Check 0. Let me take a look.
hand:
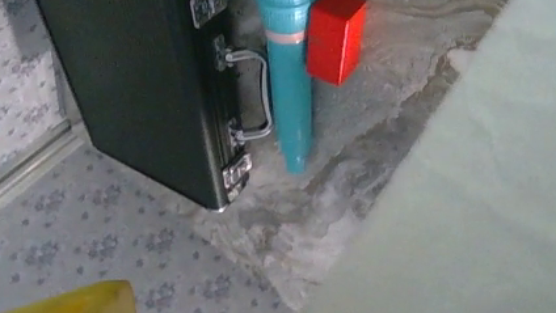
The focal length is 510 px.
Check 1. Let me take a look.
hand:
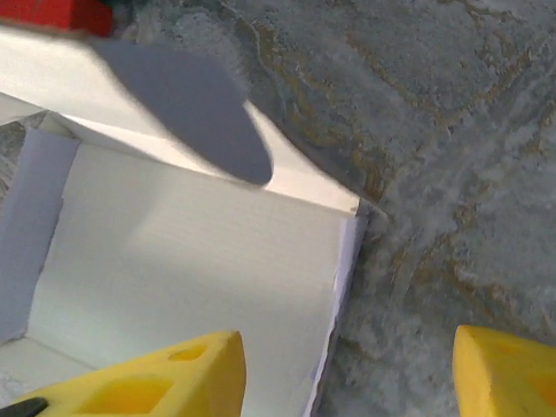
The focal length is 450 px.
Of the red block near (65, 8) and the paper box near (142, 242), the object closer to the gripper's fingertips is the paper box.
